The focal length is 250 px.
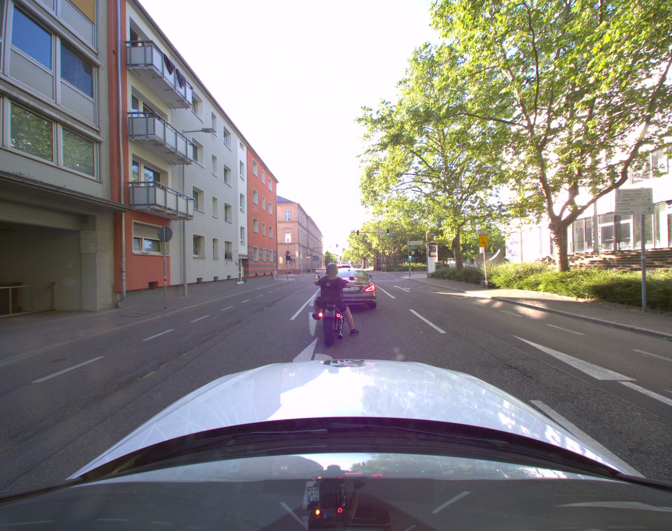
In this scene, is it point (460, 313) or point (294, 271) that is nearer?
point (460, 313)

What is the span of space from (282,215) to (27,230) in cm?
4048

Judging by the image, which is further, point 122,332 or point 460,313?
point 460,313

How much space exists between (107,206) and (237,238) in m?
11.8

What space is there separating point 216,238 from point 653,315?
64.8ft

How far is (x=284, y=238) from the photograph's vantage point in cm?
4876

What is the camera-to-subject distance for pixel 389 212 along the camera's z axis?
26.7m

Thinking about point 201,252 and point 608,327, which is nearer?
point 608,327

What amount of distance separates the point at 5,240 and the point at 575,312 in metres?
19.4

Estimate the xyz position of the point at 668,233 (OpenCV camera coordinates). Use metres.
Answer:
(22.20, -2.01, 17.02)

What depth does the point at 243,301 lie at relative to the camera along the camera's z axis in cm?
1146

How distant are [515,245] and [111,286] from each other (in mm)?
38615

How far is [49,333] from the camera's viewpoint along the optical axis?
247 inches

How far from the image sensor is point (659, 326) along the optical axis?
576cm

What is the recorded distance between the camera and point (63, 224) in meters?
8.33

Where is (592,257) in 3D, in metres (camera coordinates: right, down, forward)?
(17.05, -0.45, 17.02)

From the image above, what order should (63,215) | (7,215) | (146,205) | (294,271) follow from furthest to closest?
(294,271)
(146,205)
(63,215)
(7,215)

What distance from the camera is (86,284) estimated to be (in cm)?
888

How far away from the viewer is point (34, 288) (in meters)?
9.09

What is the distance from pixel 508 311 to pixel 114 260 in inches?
558

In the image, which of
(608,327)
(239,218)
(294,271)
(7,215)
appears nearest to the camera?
(608,327)

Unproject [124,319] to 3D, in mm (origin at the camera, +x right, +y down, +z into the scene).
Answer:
(-6902, 1736, 8041)

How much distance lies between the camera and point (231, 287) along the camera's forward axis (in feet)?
59.9
